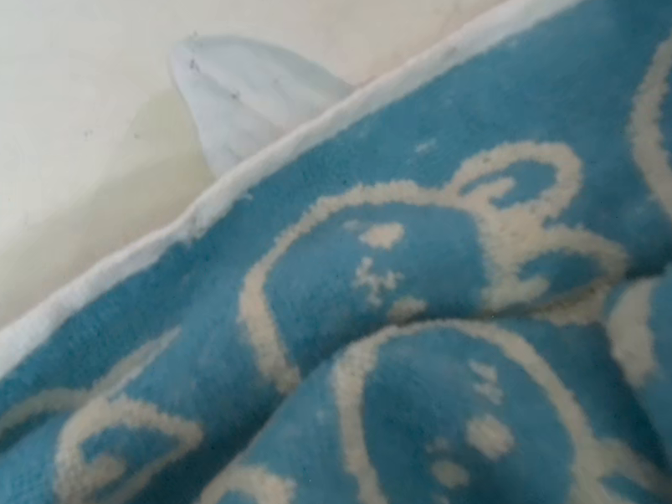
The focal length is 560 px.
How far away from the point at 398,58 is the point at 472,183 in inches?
1.10

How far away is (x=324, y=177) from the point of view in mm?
113

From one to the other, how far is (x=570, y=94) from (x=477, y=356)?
52mm

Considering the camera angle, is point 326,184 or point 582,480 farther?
point 326,184

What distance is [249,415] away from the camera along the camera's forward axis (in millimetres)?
101

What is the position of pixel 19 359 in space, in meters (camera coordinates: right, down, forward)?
(-0.060, 0.019, 0.103)

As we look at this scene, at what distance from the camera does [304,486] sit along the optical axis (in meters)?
0.089

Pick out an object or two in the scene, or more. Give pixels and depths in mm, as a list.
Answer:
- far-edge blue towel (464, 309): 105 mm

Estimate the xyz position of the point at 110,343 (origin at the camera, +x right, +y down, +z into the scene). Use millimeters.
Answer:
(-45, 17, 109)

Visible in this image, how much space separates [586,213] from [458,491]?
0.172 ft

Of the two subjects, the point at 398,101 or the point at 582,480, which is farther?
the point at 398,101

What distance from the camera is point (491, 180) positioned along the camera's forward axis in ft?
0.364

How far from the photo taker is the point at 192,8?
11.5 cm

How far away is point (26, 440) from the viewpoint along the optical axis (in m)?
0.099

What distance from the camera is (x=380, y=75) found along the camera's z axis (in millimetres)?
113

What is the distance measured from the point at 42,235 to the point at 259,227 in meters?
0.049

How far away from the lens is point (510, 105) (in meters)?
0.112
